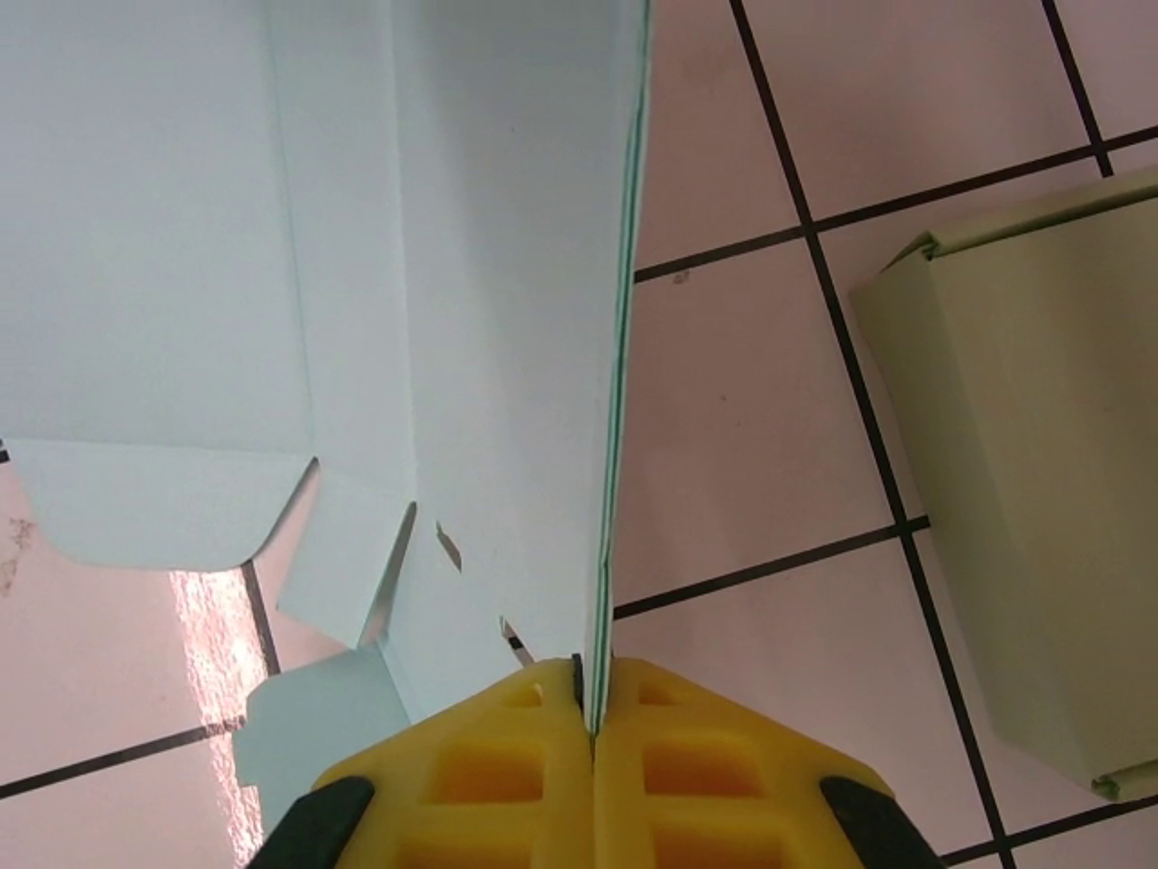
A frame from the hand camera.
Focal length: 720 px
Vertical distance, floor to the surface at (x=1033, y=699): 2.7 centimetres
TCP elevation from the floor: 12.8 centimetres
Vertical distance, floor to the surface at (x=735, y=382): 0.0 centimetres
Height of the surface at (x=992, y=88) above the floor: 0.0 centimetres
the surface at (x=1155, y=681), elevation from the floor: 4.0 centimetres
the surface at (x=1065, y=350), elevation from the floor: 4.0 centimetres
